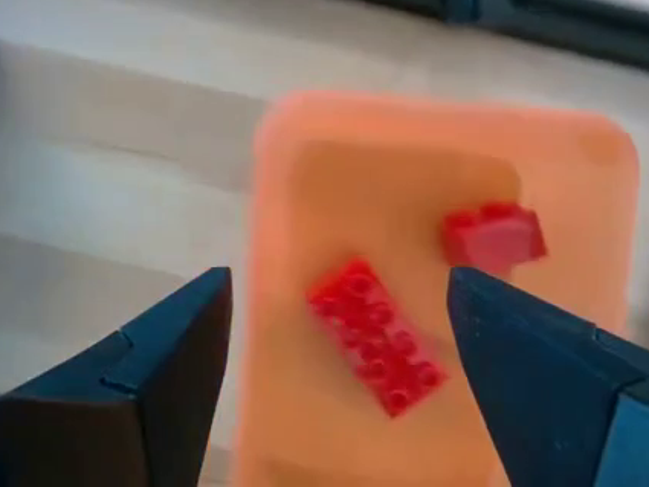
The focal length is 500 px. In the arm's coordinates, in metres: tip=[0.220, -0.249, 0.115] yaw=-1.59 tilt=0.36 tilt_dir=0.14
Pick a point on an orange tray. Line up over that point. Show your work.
Orange tray: at (295, 243)
Where the gripper would land: (344, 250)
Error right in the picture: about -0.023 m
Error up in the picture: about 0.004 m
Picture right, in the arm's axes = (cos(yaw), sin(yaw)) = (cos(-1.59), sin(-1.59)) = (-0.019, -1.000)
Picture up, in the arm's axes = (-sin(yaw), cos(yaw)) = (1.000, -0.019)
Move = error right * picture right + error up * picture up = -0.023 * (-0.019, -1.000) + 0.004 * (1.000, -0.019) = (0.004, 0.023) m
Target = tip + move = (0.220, -0.249) + (0.004, 0.023) = (0.224, -0.226) m
Distance to move = sqrt(0.004^2 + 0.023^2) = 0.023 m
Lined up before the move (within 0.02 m)? 0.023 >= 0.02, so no
